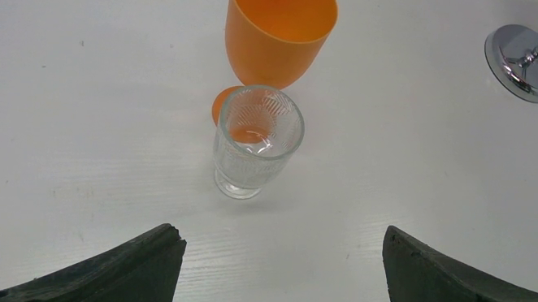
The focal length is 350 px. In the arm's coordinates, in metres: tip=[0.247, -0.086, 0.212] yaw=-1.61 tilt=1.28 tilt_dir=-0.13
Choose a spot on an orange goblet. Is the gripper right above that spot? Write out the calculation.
Orange goblet: pixel (280, 22)
Where the gripper would land: (225, 284)
Error right in the picture ≈ 0.018 m
Error up in the picture ≈ 0.207 m
Picture right, in the arm's axes = (cos(yaw), sin(yaw)) = (cos(-1.61), sin(-1.61)) = (-0.039, -0.999)
Picture up, in the arm's axes = (-sin(yaw), cos(yaw)) = (0.999, -0.039)
Move = error right × picture right + error up × picture up = 0.018 × (-0.039, -0.999) + 0.207 × (0.999, -0.039) = (0.206, -0.026) m
Target = tip + move = (0.247, -0.086) + (0.206, -0.026) = (0.453, -0.112) m
Length of the move = √(0.206² + (-0.026)²) = 0.208 m
Lined up (within 0.02 m)? 0.208 ≥ 0.02, so no
